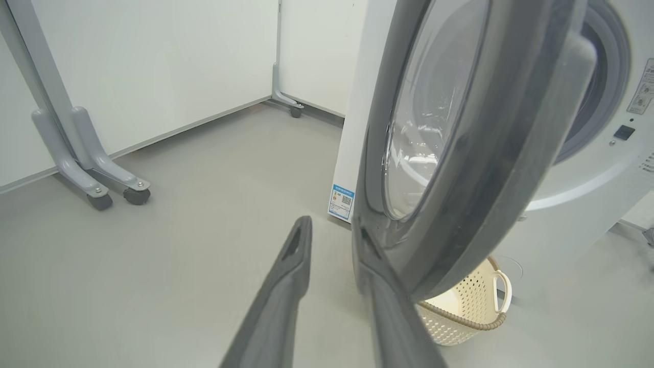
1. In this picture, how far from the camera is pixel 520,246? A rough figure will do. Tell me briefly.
From the lens, pixel 520,246 is about 55 cm away.
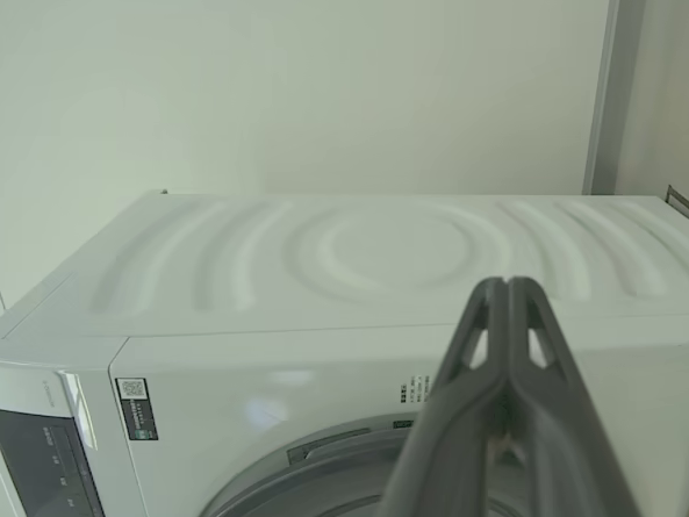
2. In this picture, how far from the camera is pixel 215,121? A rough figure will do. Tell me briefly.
From the lens, pixel 215,121 is about 110 cm away.
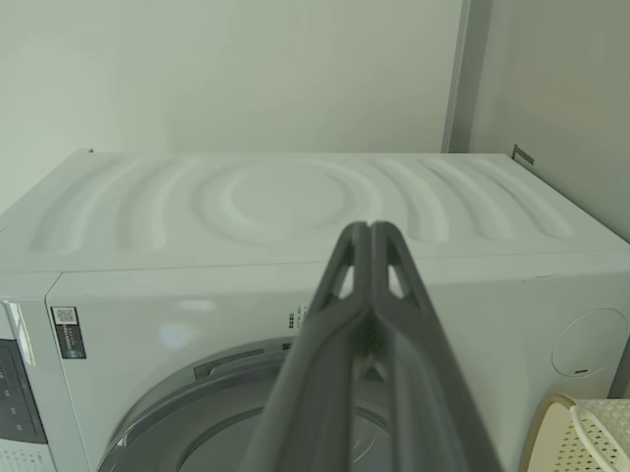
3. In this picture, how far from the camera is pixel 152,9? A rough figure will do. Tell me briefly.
From the lens, pixel 152,9 is about 98 cm away.
